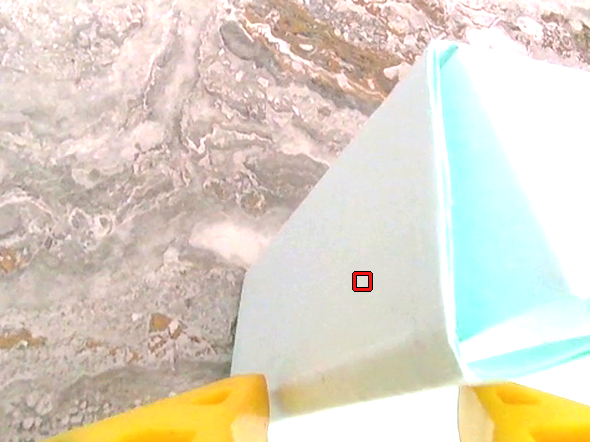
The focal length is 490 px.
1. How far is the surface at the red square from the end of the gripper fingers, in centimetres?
2.9 centimetres
